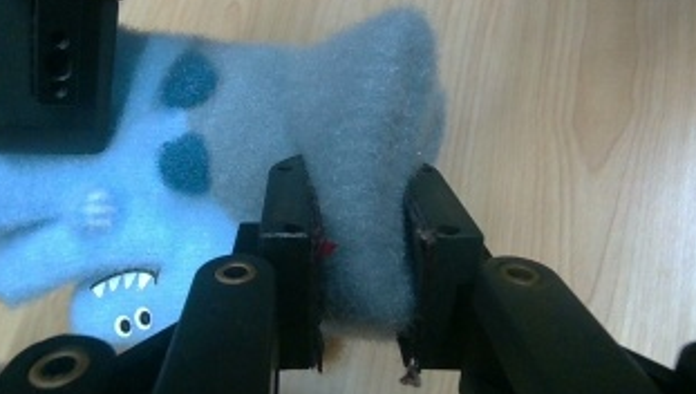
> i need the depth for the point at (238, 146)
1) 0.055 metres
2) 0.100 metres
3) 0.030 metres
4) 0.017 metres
2)
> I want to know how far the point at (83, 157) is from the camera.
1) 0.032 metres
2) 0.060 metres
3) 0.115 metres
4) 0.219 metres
3)
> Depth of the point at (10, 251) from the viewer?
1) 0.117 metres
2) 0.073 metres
1)
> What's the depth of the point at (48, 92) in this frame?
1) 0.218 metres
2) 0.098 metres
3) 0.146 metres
2)
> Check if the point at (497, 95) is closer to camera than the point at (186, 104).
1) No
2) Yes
1)
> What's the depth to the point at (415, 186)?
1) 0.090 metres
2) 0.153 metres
1)
